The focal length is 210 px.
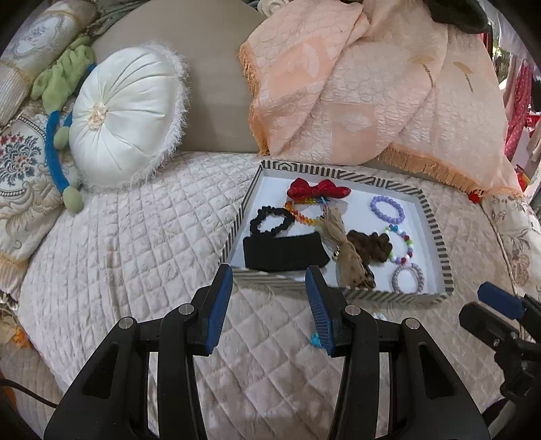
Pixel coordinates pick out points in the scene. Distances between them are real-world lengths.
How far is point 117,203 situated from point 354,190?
0.496 metres

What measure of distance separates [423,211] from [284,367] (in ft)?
1.164

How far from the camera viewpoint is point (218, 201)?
14.43 inches

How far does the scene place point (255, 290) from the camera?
0.253 meters

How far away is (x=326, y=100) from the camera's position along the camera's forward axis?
14.58 inches

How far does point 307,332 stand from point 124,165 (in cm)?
45.3

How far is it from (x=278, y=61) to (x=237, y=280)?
1.357ft

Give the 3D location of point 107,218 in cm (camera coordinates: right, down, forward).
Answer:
(-33.2, -0.7, 34.0)

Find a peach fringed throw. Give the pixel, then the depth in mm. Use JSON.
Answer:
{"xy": [372, 85], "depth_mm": 319}

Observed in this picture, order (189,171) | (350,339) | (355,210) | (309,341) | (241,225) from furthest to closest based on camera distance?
1. (189,171)
2. (355,210)
3. (241,225)
4. (309,341)
5. (350,339)

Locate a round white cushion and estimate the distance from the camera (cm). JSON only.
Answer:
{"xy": [125, 115], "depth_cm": 31.9}

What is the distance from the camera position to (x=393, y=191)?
1.165 feet

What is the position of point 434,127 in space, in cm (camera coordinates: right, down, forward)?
(37.2, -21.1, 31.6)

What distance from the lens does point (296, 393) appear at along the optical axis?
16.4 cm

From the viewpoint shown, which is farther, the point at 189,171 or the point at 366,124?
the point at 189,171

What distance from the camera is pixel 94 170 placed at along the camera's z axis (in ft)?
1.164

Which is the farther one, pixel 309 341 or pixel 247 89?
pixel 247 89

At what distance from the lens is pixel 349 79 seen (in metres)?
0.330

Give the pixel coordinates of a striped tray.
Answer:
[436, 220]

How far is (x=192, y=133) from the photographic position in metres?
0.499
